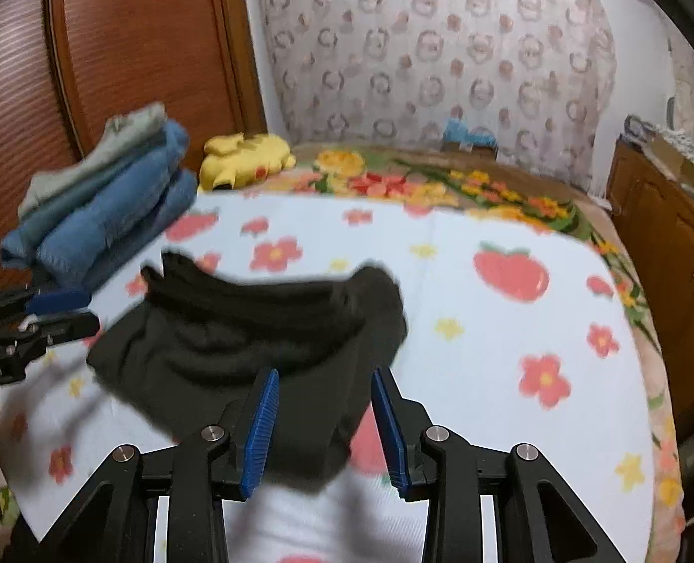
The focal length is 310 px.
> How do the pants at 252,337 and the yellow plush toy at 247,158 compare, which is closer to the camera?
the pants
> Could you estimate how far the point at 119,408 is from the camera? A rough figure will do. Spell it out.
eighteen centimetres
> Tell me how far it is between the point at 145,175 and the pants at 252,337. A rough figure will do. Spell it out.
twenty-eight centimetres
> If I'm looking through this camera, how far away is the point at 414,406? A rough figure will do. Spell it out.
nine centimetres
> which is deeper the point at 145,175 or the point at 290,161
the point at 290,161
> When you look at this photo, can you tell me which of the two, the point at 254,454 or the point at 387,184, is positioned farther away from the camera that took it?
the point at 387,184
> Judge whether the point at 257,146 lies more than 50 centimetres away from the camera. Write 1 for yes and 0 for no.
1
